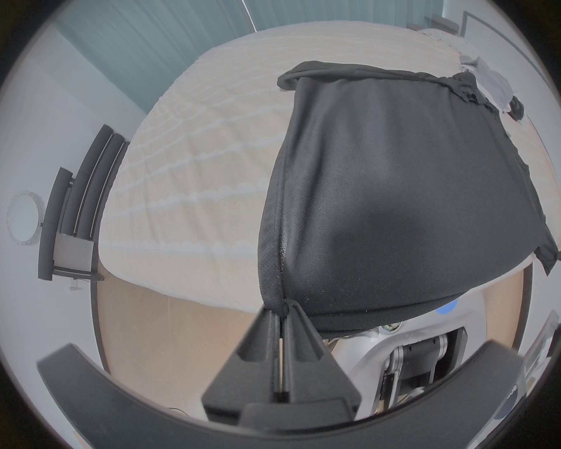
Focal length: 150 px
Prompt: What is the distance between the spot at pixel [266, 191] and the spot at pixel [304, 93], measured point to point?
A) 12 cm
B) 17 cm
Response: B

Prompt: Need to know if the spot at pixel [294, 86] is further from the camera than the spot at pixel [266, 191].
A) No
B) Yes
Response: B

Prompt: Camera-to-spot at pixel [233, 124] range?
A) 60 cm
B) 37 cm
C) 23 cm
Response: C

Prompt: I'd like the distance from the camera to the spot at pixel [252, 124].
A) 60 cm
B) 36 cm
C) 101 cm
D) 21 cm
Response: D

Prompt: Distance from camera: which is greater, the spot at pixel [245, 270] or the spot at pixel [304, 93]?
A) the spot at pixel [304, 93]
B) the spot at pixel [245, 270]
Response: A

Prompt: Find the distance between the spot at pixel [233, 124] and the spot at pixel [252, 124]. Answer in centimetres. A rough figure will do.
Response: 4 cm

Prompt: Give me the range from the camera to the spot at pixel [162, 209].
A) 22 cm
B) 12 cm
Response: A

